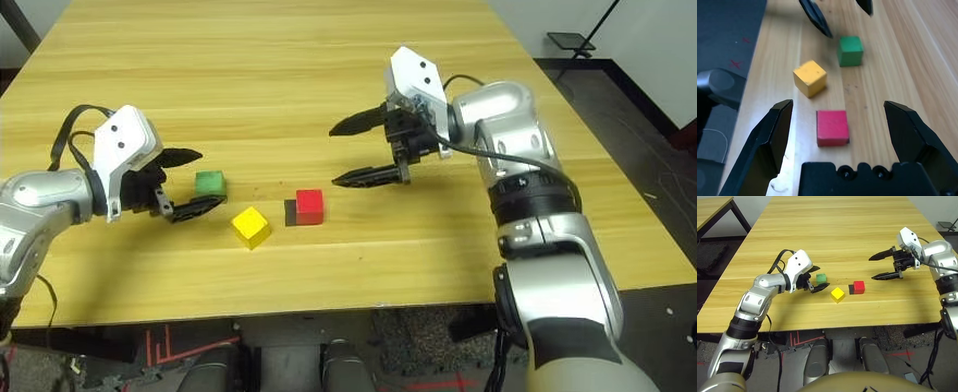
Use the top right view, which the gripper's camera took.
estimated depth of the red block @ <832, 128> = 0.210m.
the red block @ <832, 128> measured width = 0.041m.
